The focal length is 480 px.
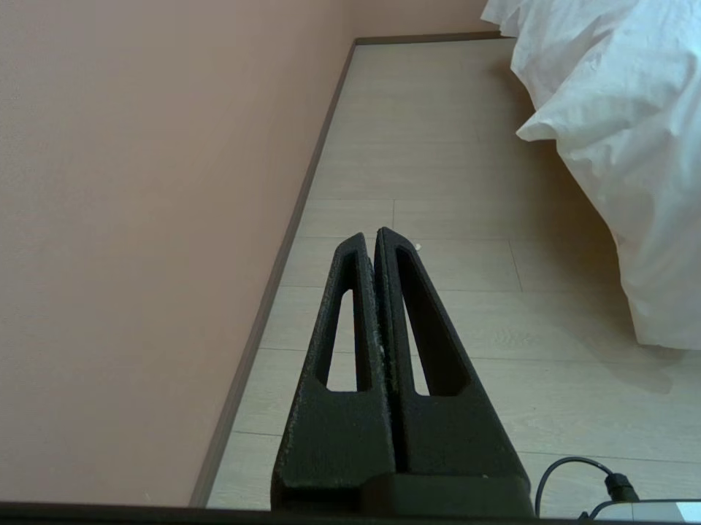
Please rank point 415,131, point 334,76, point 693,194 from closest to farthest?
1. point 693,194
2. point 415,131
3. point 334,76

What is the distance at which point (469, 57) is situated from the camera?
246.6cm

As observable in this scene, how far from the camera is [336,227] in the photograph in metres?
1.318

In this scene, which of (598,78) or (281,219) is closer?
(598,78)

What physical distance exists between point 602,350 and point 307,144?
0.979 metres

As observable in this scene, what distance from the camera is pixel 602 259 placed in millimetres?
1145

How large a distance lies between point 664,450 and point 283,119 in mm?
1030

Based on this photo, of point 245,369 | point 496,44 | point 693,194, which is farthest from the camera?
point 496,44

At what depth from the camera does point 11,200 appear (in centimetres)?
36.4

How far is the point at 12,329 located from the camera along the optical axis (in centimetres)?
36.5

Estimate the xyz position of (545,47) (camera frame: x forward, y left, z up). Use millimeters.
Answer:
(1036, -415, 460)

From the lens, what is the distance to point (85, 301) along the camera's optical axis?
45.7 cm

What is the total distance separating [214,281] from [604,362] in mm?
729

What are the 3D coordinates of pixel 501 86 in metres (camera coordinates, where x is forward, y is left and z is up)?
(2.109, -0.653, 0.766)

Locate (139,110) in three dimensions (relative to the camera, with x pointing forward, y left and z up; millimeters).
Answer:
(550, 247, 178)

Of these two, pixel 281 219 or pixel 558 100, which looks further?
pixel 281 219

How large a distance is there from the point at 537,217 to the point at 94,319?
113.7 cm

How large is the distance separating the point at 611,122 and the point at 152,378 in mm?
768

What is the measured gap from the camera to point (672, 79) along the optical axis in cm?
69.4

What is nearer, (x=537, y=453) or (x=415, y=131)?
(x=537, y=453)

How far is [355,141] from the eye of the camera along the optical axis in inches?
69.17

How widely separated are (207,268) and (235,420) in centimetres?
29.4

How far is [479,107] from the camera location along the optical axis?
76.10 inches
